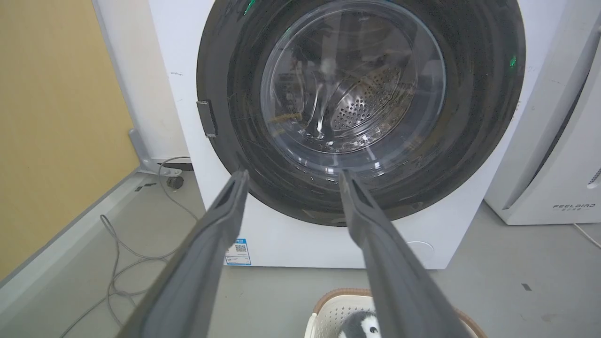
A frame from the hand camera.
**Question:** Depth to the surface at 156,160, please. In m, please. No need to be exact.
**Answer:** 1.10 m.

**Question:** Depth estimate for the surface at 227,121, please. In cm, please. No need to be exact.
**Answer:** 38 cm.

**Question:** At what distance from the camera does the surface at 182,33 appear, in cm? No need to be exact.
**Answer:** 34 cm.

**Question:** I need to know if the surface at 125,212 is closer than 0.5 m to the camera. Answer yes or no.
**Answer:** No.

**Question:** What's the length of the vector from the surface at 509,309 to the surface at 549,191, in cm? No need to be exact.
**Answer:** 38 cm.

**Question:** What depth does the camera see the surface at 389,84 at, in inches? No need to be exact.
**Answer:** 16 in.

